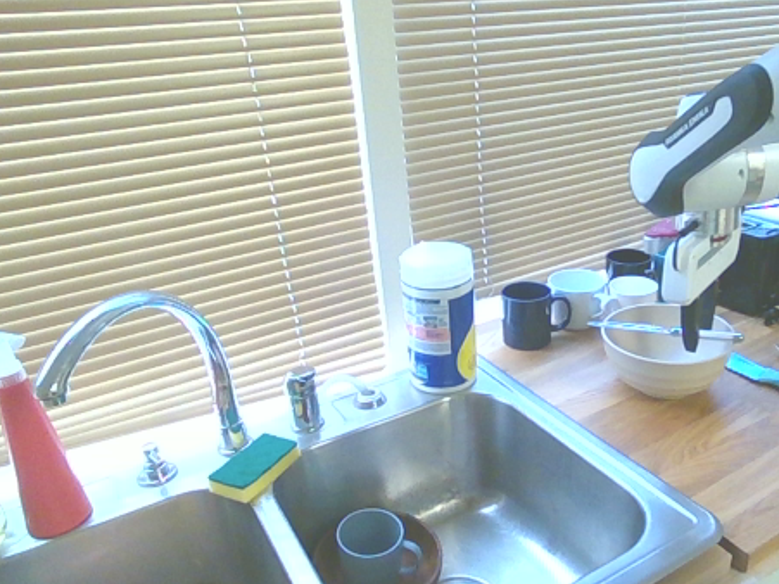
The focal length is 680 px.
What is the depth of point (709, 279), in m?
0.903
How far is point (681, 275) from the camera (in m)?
0.843
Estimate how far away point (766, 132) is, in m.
0.596
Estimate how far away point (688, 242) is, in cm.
85.3
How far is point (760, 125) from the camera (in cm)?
59.1
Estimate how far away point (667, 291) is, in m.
0.860
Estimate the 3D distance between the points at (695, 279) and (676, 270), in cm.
3.5
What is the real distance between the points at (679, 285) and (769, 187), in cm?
15.9
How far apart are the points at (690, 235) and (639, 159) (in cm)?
15.7
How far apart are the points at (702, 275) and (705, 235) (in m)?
0.051
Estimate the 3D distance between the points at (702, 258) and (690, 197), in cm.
15.5
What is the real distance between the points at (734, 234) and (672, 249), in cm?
18.3
